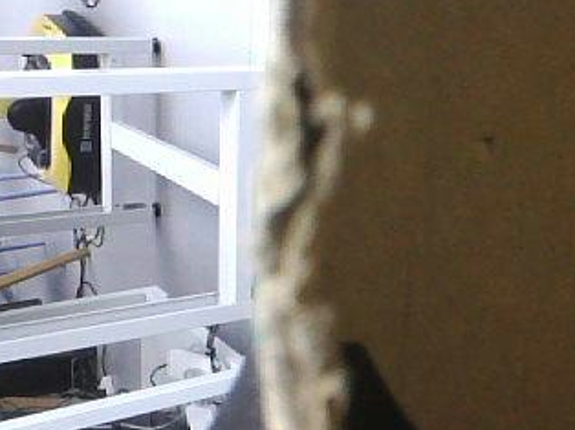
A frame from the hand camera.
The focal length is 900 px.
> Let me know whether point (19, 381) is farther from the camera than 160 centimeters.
yep
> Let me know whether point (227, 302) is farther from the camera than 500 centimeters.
nope
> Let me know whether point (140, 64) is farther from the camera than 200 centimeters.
yep
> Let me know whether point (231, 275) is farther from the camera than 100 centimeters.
yep
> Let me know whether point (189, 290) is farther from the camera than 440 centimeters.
nope
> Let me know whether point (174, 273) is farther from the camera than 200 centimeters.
yep
